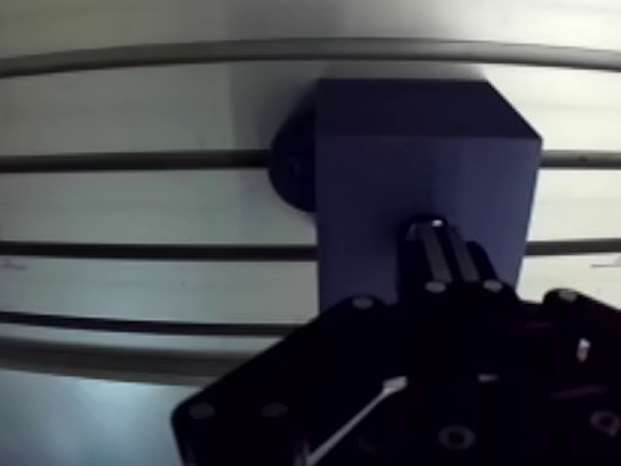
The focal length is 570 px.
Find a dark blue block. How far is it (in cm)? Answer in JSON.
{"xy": [428, 149], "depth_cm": 17.7}
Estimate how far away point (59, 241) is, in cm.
27.2
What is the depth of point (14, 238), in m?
0.27
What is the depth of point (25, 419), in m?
0.32
